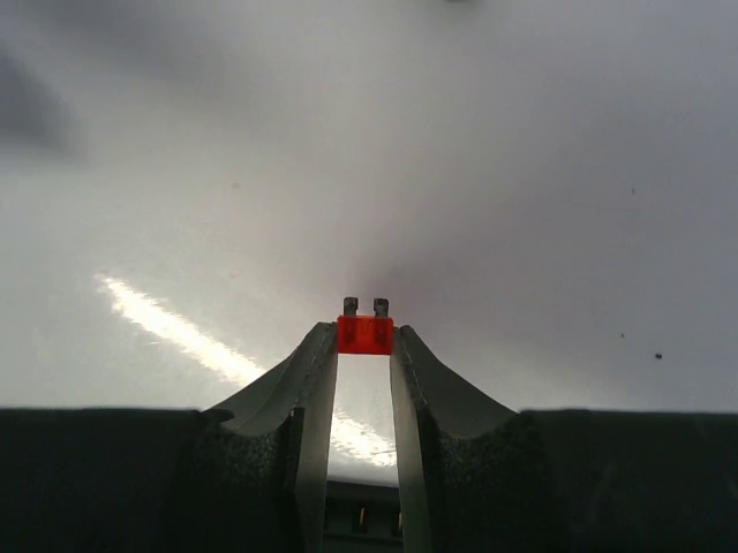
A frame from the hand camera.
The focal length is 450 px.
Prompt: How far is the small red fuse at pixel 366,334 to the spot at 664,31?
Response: 13.8 cm.

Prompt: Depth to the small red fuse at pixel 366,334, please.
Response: 14.4 cm.

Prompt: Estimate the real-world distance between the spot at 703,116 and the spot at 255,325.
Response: 17.3 cm.

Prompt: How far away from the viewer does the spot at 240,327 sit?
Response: 17.2 cm.

